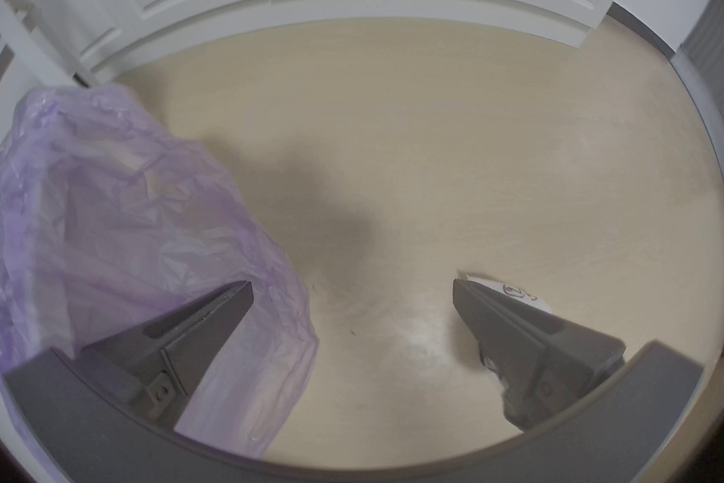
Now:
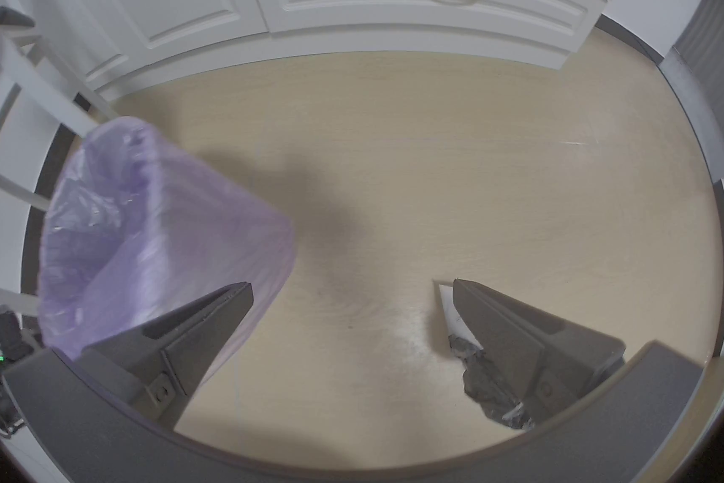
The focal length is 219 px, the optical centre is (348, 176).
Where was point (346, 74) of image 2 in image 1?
[352, 39]
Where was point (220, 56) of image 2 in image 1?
[216, 26]
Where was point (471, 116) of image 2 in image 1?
[494, 85]
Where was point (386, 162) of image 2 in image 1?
[400, 129]
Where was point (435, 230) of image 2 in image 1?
[461, 209]
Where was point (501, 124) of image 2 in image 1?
[527, 95]
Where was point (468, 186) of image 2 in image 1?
[497, 159]
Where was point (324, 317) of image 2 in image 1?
[319, 317]
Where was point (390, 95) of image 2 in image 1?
[402, 59]
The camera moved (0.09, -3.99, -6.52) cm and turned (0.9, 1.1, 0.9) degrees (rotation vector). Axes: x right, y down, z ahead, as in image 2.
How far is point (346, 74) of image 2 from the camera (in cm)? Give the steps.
Same point in image 1: (352, 39)
Lens distortion: too large to triangulate
Depth by eye ≈ 46.3 cm
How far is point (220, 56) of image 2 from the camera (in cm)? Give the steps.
Same point in image 1: (216, 26)
Lens distortion: too large to triangulate
Depth by eye ≈ 47.9 cm
